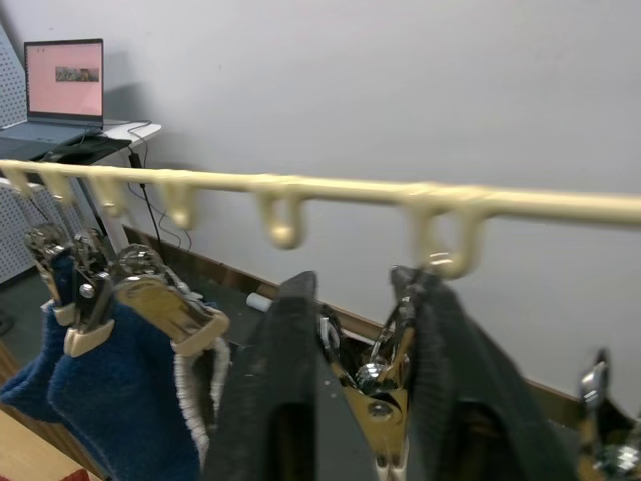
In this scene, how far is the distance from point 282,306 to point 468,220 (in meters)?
0.042

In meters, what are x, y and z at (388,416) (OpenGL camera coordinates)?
(0.014, -0.039, -0.084)

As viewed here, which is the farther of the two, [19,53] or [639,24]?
[19,53]

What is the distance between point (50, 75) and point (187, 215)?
1236 millimetres

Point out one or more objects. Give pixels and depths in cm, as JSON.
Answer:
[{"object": "bare metal clip", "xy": [373, 396], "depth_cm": 8.4}, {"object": "laptop", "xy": [65, 75], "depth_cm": 102.3}]

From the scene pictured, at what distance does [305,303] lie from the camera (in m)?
0.081

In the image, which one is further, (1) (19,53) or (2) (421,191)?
(1) (19,53)

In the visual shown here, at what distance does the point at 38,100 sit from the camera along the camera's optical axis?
107.1cm

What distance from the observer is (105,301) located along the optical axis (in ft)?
0.509

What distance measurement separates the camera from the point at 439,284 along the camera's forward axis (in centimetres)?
8.6

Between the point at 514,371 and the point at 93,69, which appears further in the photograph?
the point at 93,69

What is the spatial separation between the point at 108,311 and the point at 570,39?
2.336ft

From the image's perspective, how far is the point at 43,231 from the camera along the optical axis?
6.20 inches

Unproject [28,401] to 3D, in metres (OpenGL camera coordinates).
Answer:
(-0.139, -0.077, -0.181)

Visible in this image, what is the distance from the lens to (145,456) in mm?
191

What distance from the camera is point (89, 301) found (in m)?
0.153

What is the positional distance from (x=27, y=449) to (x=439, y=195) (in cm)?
38.8

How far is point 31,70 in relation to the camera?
106.7 centimetres
